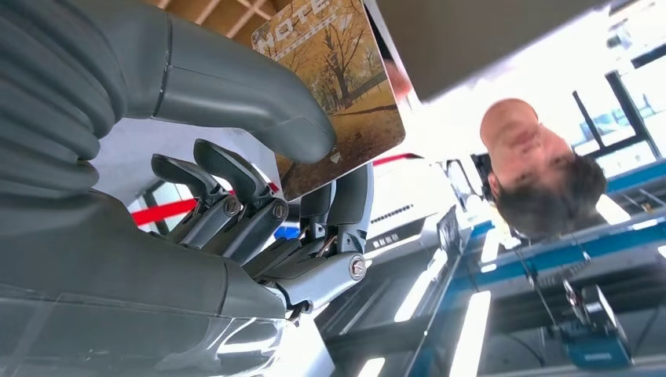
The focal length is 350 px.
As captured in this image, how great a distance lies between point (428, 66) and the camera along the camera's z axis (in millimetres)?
274

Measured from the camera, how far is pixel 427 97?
0.896 ft
